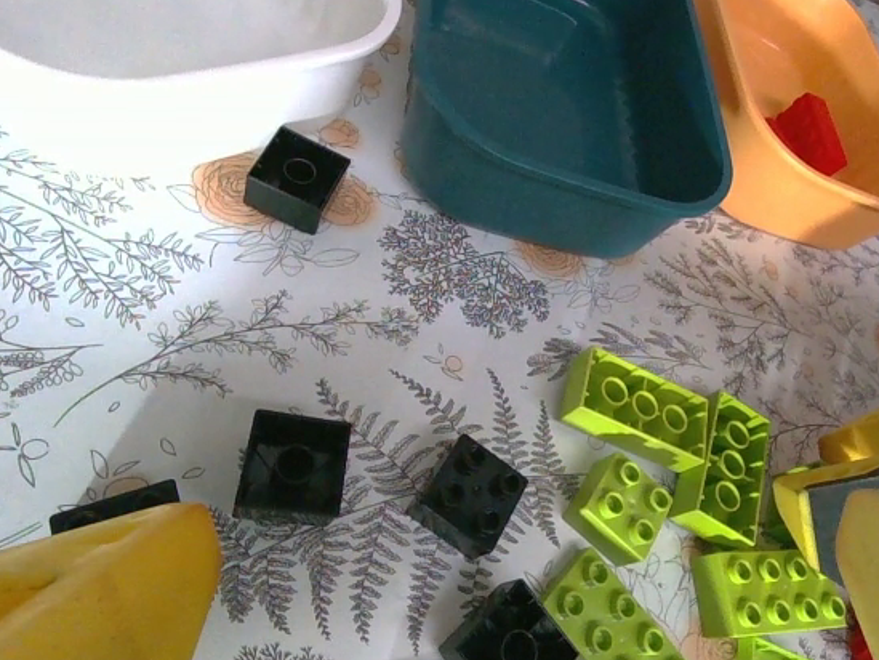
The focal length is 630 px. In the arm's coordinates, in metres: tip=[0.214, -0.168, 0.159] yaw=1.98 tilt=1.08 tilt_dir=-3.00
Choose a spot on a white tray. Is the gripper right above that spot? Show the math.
White tray: pixel (162, 39)
Spot straight below the gripper: (331, 620)
Error right in the image: about -0.112 m
Error up in the image: about 0.229 m
Image right, in the arm's axes = (cos(yaw), sin(yaw)) = (cos(1.98), sin(1.98)) = (-0.398, 0.917)
Image up, in the arm's axes = (-sin(yaw), cos(yaw)) = (-0.917, -0.398)
Move = error right * image right + error up * image up = -0.112 * (-0.398, 0.917) + 0.229 * (-0.917, -0.398) = (-0.165, -0.194) m
New position = tip + move = (0.214, -0.168) + (-0.165, -0.194) = (0.049, -0.362) m
Length of the move = sqrt((-0.165)^2 + (-0.194)^2) = 0.255 m
Lined up (within 0.02 m)? 0.255 >= 0.02, so no
